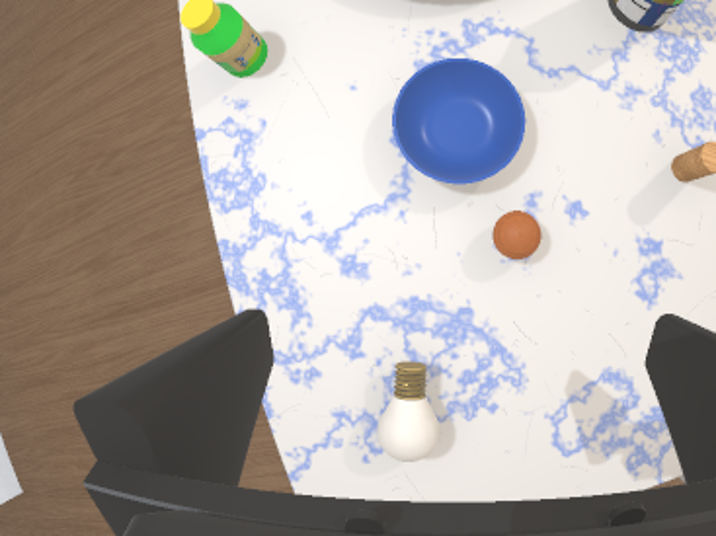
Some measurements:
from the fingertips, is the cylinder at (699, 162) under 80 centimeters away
yes

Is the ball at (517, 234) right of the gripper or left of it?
right

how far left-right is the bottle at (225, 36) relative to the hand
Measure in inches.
6.8 inches to the left

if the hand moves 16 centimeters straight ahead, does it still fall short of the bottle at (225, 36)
yes

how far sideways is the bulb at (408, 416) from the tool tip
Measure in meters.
0.023 meters to the left

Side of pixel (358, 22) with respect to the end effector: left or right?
left

